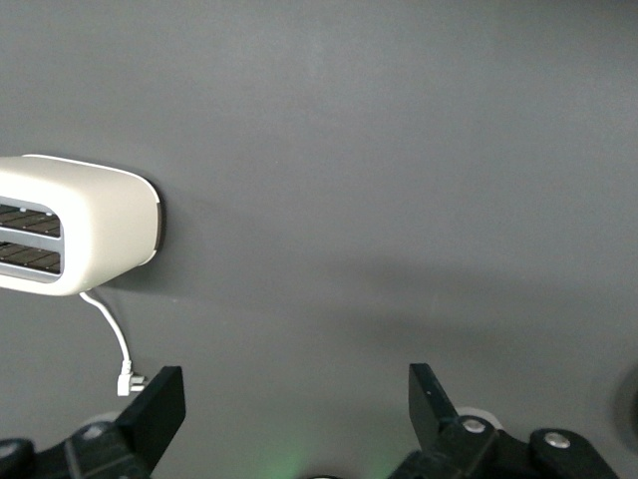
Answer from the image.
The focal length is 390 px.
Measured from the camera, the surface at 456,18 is 18.0 in away.
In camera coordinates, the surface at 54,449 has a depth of 4.2 in.
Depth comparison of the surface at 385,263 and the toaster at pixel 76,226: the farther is the surface at 385,263.
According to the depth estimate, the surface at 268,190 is 20.9 in from the camera.
